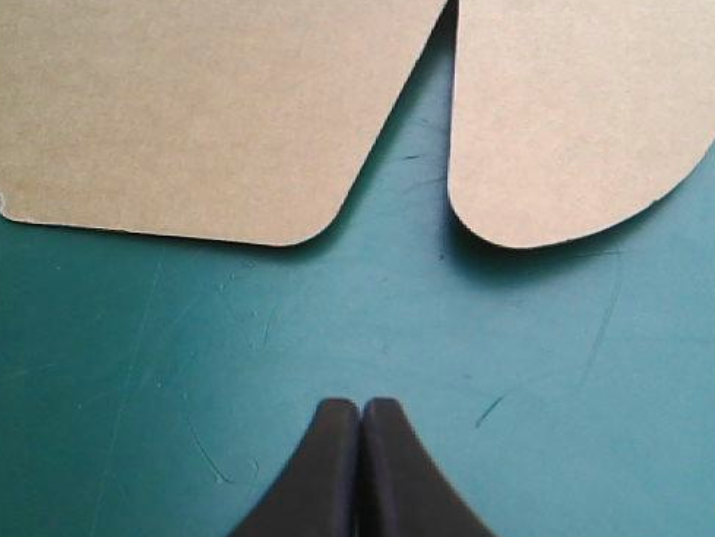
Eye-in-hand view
How much greater is the camera distance to pixel (668, 43) than to pixel (588, 493)? Answer in cm. Answer in JSON. -> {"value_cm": 4.2}
How far are pixel (588, 493) and pixel (151, 201) from each other? Answer in cm. Answer in JSON. -> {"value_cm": 16.0}
Where along the depth axis is pixel (354, 259), counting from the camera? Answer in cm. Answer in JSON. -> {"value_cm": 22.8}
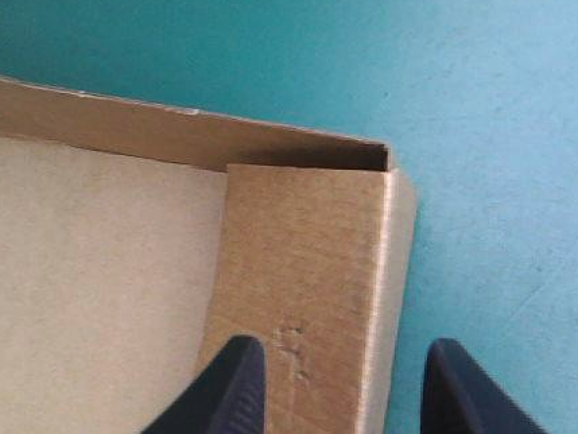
How far are pixel (438, 111) and pixel (82, 204) from each other? Answer in cm. Answer in JSON. -> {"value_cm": 18.8}
Where along the depth axis is pixel (456, 376), counting from the camera? Answer in cm. Answer in JSON. -> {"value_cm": 10.0}
